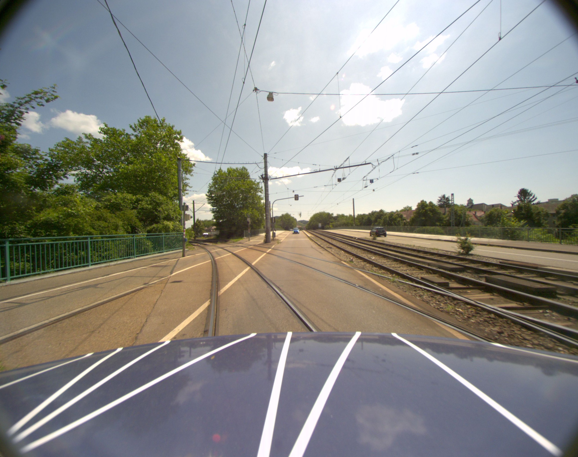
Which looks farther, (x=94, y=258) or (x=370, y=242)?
(x=370, y=242)

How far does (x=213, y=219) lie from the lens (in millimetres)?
39465

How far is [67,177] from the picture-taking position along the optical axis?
747 cm

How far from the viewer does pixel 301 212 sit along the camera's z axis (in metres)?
75.7

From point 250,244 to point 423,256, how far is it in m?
17.8

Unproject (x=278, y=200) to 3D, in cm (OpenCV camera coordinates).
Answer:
(-157, -392, 2663)

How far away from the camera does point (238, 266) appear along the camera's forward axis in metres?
9.26

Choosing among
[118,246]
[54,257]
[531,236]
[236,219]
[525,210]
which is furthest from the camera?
[525,210]

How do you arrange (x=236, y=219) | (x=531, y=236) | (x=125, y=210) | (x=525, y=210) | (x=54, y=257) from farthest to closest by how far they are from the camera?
(x=525, y=210)
(x=236, y=219)
(x=531, y=236)
(x=125, y=210)
(x=54, y=257)

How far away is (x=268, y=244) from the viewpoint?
23.1 m

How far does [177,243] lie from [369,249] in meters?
14.5

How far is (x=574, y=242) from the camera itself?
15134 millimetres

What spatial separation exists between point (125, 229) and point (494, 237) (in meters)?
33.7

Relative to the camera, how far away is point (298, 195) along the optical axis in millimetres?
27089

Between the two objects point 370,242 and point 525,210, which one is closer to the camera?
point 370,242

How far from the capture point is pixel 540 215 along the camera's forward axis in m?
61.8

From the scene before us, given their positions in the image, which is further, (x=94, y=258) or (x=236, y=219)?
(x=236, y=219)

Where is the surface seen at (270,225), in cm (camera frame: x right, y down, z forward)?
(-227, -61, 2385)

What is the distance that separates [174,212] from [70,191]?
20.5 ft

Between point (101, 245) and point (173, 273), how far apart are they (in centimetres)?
547

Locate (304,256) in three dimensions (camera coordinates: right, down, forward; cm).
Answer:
(85, 149, 1181)

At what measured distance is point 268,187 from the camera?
78.0 feet

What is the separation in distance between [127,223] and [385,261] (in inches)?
616
